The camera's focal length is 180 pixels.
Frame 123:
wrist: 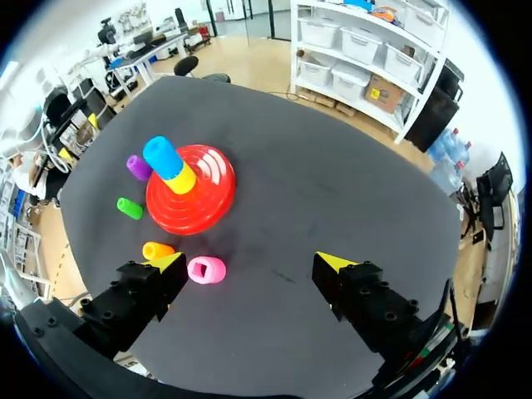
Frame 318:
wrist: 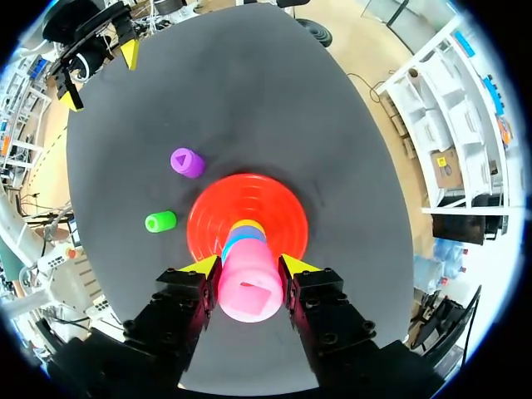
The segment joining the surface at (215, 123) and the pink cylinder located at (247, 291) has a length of 24.4 centimeters.
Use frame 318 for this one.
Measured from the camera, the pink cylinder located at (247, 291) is 7.0 centimeters away.
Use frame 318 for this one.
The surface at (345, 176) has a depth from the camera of 25.2 centimeters.
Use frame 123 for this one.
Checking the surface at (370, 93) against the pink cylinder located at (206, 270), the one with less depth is the pink cylinder located at (206, 270).
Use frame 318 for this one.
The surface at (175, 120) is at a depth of 25.1 centimeters.
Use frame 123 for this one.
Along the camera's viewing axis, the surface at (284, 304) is 20.8 centimeters out.
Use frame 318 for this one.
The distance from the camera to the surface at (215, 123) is 25.2 centimeters.
